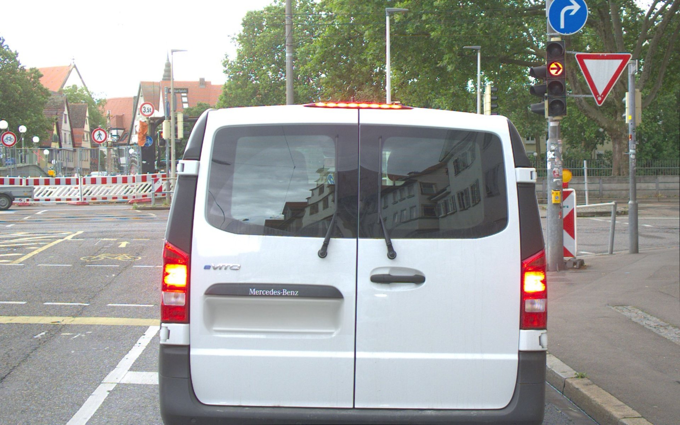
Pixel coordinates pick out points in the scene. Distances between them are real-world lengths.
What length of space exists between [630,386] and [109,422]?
3.61 metres

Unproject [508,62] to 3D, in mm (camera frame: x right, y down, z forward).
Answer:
(6843, -5787, 48591)

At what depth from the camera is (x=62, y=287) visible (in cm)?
1513

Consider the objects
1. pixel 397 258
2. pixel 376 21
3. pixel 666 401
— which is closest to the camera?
pixel 397 258

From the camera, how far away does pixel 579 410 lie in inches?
327

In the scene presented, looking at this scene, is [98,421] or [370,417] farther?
[98,421]

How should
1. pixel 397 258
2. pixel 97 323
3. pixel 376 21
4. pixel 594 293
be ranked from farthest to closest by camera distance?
pixel 376 21 > pixel 594 293 > pixel 97 323 > pixel 397 258

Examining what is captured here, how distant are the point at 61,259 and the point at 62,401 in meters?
11.1

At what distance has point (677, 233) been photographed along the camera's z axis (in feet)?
84.6

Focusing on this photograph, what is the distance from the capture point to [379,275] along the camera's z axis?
5431 mm

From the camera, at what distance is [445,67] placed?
49.9 m

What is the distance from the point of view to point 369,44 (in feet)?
162

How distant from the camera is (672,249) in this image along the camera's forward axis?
22.6 meters

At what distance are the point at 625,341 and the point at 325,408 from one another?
19.2 feet

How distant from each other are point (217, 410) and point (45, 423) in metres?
2.40

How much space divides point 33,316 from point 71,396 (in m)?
4.32

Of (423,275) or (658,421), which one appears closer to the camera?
(423,275)

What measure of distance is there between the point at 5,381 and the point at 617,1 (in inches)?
1659

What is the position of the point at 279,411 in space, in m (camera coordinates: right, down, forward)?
(-0.26, 0.91, 5.46)

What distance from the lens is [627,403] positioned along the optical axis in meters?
7.88

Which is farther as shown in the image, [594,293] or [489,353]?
[594,293]

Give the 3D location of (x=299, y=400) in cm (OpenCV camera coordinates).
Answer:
(-17, 86, 546)

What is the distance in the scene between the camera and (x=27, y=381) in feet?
29.2
